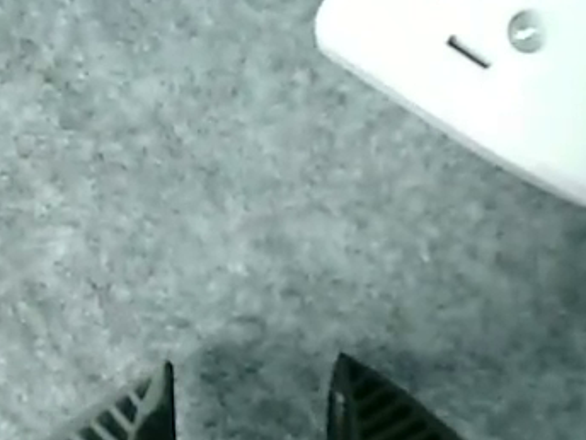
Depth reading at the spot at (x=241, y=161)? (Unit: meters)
approx. 0.118 m
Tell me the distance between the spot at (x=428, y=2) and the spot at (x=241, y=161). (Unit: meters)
approx. 0.037 m
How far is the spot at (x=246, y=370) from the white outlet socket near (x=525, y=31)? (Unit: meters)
approx. 0.065 m
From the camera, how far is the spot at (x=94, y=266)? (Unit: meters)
approx. 0.120 m
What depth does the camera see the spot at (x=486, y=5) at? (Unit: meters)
approx. 0.097 m
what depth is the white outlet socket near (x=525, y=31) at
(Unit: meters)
approx. 0.098 m
